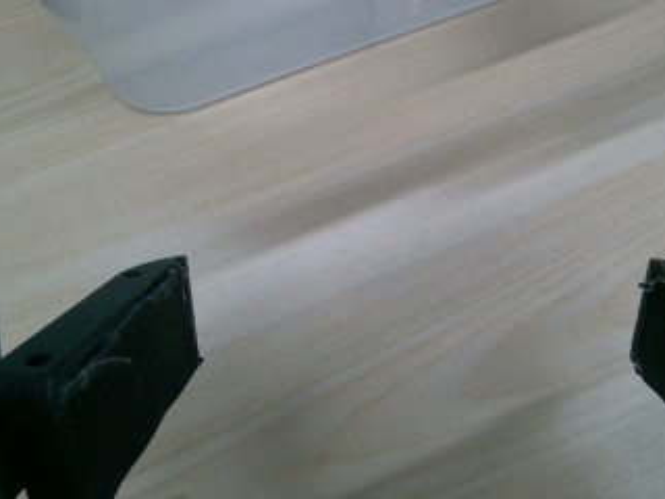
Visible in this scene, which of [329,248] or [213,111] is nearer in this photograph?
[329,248]

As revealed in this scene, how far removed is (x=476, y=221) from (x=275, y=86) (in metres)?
0.09

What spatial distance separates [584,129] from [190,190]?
0.440 feet

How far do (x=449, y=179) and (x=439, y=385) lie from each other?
0.213ft

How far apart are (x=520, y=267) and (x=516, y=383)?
0.03 metres

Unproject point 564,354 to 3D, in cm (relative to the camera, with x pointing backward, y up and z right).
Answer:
(-11.9, -2.9, 6.4)

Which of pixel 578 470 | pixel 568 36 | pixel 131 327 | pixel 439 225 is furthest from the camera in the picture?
pixel 568 36

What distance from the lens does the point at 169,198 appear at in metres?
0.15

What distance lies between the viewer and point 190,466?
4.76 inches

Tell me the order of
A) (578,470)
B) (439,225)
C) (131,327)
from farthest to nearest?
1. (439,225)
2. (578,470)
3. (131,327)

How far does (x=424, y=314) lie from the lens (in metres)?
0.13

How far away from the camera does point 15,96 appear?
17.9 cm

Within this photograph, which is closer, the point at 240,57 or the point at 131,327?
the point at 131,327

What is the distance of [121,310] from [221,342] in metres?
0.06

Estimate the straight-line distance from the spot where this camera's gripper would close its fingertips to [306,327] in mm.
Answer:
36

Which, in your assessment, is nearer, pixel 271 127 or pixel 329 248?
pixel 329 248

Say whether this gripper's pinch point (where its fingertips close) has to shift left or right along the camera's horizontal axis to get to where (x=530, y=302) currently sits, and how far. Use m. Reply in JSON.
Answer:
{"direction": "right", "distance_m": 0.038}

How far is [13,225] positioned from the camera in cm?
15.6

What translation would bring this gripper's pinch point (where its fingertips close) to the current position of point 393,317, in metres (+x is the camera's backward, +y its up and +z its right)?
(-0.017, -0.012, -0.002)

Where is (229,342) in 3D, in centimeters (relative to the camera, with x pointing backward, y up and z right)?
(-13.2, -2.7, -2.9)

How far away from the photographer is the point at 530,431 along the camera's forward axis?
0.371ft

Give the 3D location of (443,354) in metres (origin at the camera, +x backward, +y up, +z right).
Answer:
(-0.123, -0.029, 0.031)

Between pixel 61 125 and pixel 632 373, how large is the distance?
0.20 metres

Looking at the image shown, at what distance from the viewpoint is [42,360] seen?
2.52 inches

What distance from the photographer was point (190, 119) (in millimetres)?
165

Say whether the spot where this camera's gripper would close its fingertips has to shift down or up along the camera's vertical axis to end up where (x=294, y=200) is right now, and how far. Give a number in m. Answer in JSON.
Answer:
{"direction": "up", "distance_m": 0.023}

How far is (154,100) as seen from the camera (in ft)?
0.55
